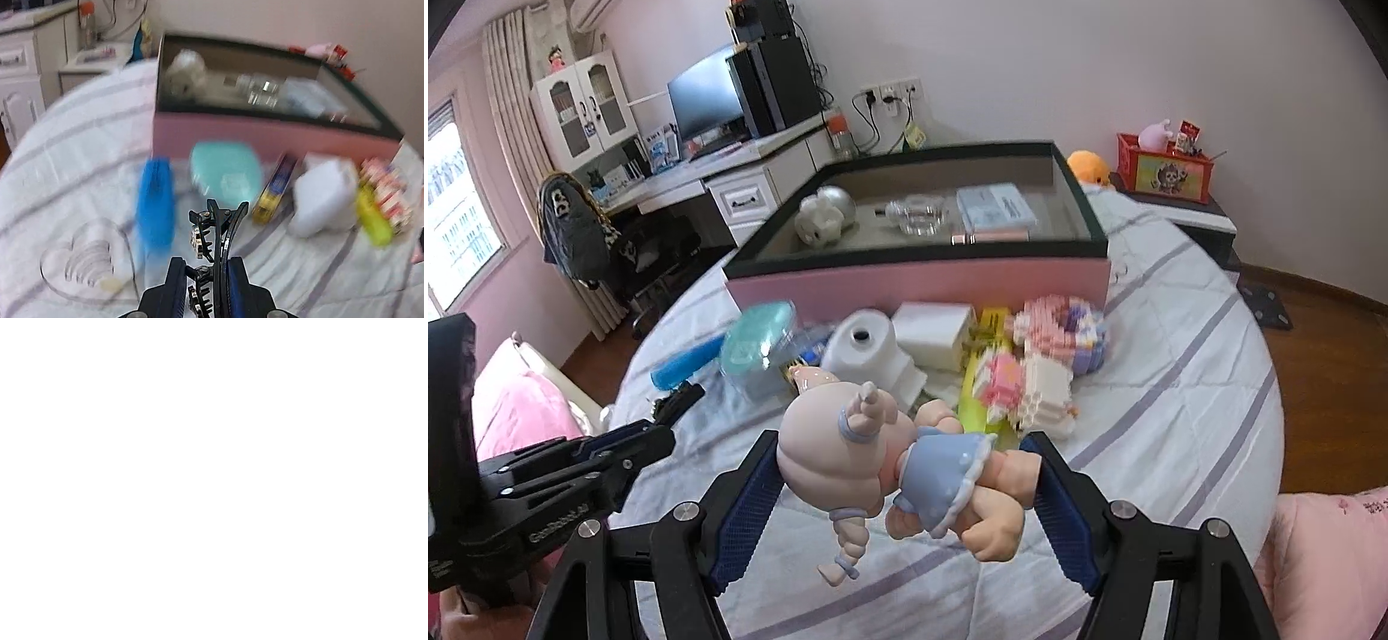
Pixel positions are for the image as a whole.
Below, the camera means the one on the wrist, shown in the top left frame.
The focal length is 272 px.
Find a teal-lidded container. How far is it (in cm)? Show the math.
Location: (226, 175)
Opposite edges: (190, 174), (263, 174)
Apparent span = 263 − 190 = 73 px
Real span ≈ 5.3 cm
Distance = focal length × real span ÷ apparent span = 272 × 5.3 ÷ 73 = 19.7 cm
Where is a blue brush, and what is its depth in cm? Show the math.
Location: (157, 206)
Opposite edges: (136, 205), (175, 205)
Apparent span = 175 − 136 = 39 px
Real span ≈ 2.6 cm
Distance = focal length × real span ÷ apparent span = 272 × 2.6 ÷ 39 = 18.1 cm
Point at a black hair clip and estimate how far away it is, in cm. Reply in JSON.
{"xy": [219, 285], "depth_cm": 10.4}
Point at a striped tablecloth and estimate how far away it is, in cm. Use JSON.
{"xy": [320, 303], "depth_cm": 16.3}
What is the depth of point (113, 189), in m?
0.205
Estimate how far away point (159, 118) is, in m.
0.211
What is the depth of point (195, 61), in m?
0.290
